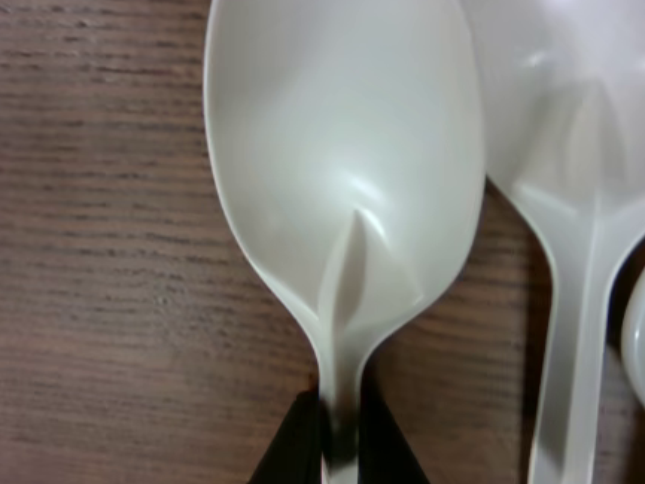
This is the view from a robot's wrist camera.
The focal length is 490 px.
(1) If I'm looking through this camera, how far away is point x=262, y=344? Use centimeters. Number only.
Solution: 9.2
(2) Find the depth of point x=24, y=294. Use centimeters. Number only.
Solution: 9.5
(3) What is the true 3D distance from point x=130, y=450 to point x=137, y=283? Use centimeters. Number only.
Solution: 4.6
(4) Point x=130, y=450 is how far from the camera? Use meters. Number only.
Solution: 0.111
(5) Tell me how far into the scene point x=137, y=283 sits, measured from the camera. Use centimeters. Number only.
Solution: 9.0
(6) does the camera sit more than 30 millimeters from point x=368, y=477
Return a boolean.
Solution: true
